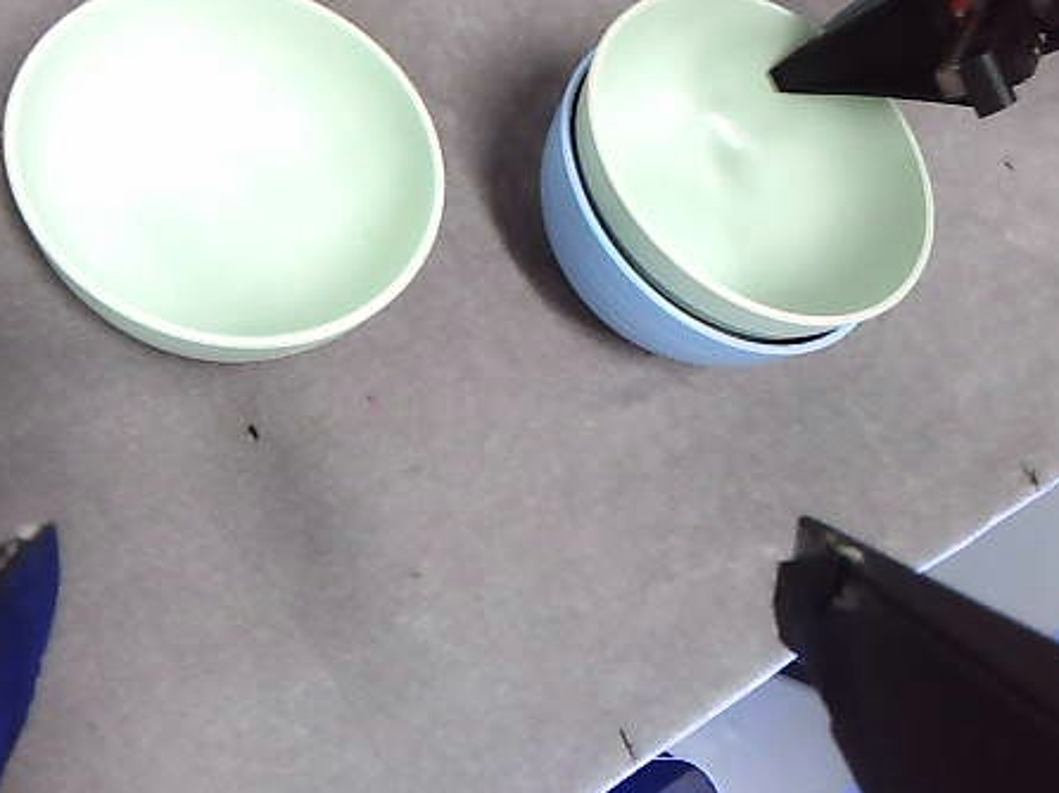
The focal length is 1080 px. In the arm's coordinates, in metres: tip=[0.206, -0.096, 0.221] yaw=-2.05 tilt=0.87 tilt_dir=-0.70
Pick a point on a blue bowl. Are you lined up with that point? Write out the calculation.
Blue bowl: pixel (620, 269)
Spot straight below the gripper: (249, 765)
Gap right in the picture ≈ 0.108 m
Gap up in the picture ≈ 0.153 m
Picture right, in the arm's axes = (cos(yaw), sin(yaw)) = (cos(-2.05), sin(-2.05)) = (-0.461, -0.887)
Picture up, in the arm's axes = (-sin(yaw), cos(yaw)) = (0.887, -0.461)
Move = gap right * picture right + gap up * picture up = 0.108 * (-0.461, -0.887) + 0.153 * (0.887, -0.461) = (0.086, -0.166) m
Target = tip + move = (0.206, -0.096) + (0.086, -0.166) = (0.292, -0.262) m
Distance to move = sqrt(0.086^2 + (-0.166)^2) = 0.187 m
Lined up (within 0.02 m)? 0.187 >= 0.02, so no
